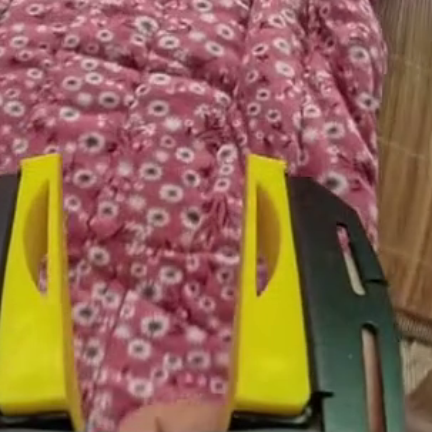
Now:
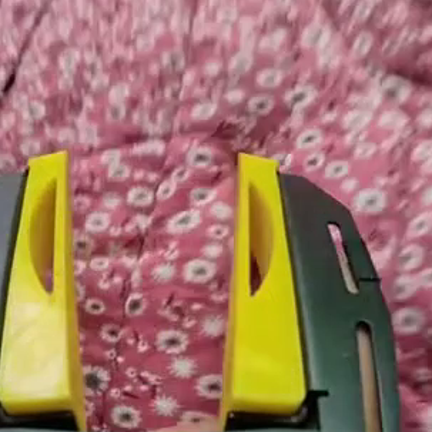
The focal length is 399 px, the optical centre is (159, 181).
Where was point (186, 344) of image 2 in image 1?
[209, 8]
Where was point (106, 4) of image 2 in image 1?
out of view
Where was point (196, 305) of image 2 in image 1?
out of view
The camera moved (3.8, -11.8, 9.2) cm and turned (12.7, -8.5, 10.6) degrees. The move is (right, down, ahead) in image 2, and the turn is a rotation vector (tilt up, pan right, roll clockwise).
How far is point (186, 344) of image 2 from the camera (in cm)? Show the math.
In image 1: (209, 8)
Lens distortion: too large to triangulate
Estimated depth ≈ 14.0 cm
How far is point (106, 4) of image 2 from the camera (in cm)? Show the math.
In image 1: out of view, so can't triangulate
Estimated depth ≈ 23.7 cm
